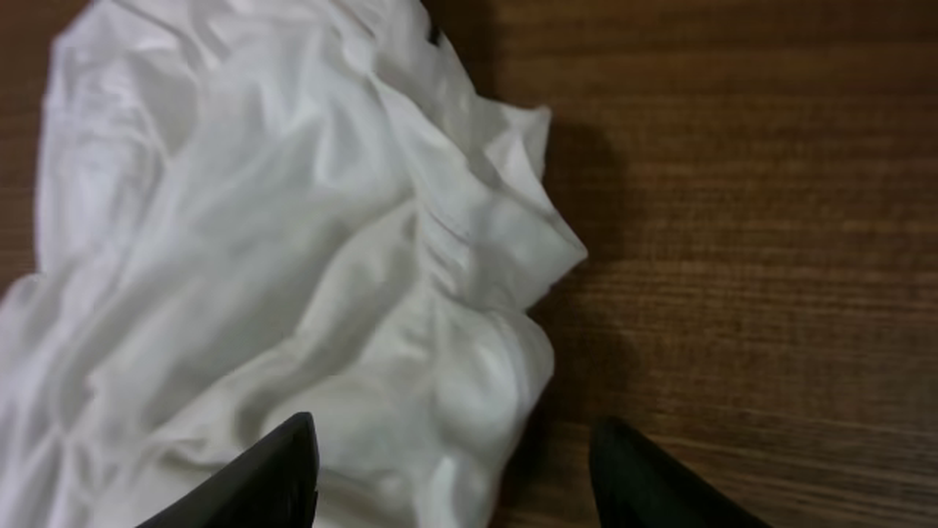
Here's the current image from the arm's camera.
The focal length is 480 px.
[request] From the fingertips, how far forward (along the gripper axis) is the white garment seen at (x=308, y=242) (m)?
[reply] 0.068
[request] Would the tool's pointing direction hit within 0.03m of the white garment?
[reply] no
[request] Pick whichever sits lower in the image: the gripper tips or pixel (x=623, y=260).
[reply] the gripper tips
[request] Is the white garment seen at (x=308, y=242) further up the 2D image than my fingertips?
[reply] yes
